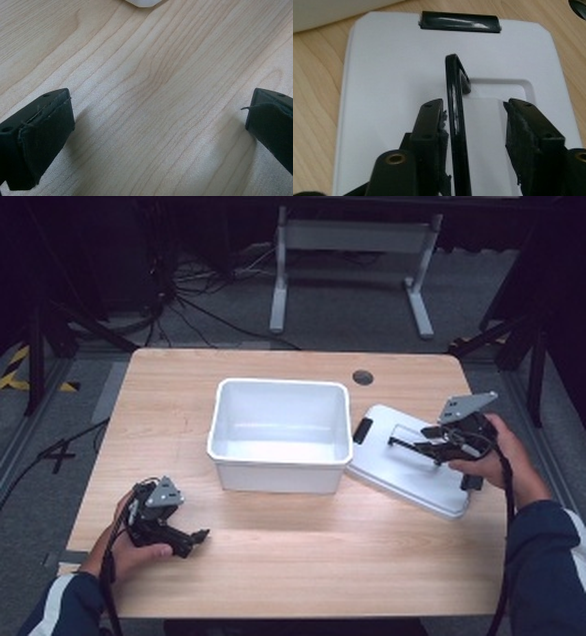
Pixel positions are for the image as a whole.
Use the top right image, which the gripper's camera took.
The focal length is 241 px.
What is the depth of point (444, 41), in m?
0.192
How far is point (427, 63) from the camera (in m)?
0.182
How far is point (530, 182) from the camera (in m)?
0.078
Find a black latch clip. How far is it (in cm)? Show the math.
Position in the image: (459, 22)
Edge pixels: (420, 20), (499, 24)
Span in pixels = √((499 - 420)² + (24 - 20)²) = 79 px
Actual span ≈ 6.6 cm
Depth = focal length · actual span / span in pixels = 241 · 6.6 / 79 = 20.1 cm
